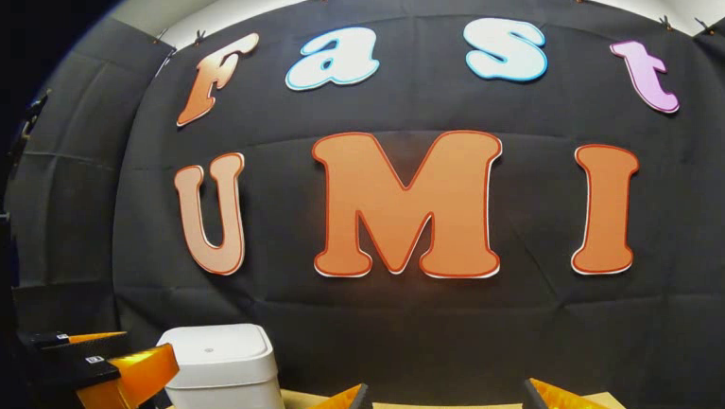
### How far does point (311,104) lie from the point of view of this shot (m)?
0.626 meters

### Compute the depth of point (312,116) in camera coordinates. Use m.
0.617 meters

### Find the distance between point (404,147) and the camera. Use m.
0.558 meters

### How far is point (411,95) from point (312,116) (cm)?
20.8 centimeters

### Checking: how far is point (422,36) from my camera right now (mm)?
603 millimeters

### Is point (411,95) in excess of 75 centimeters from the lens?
Nope

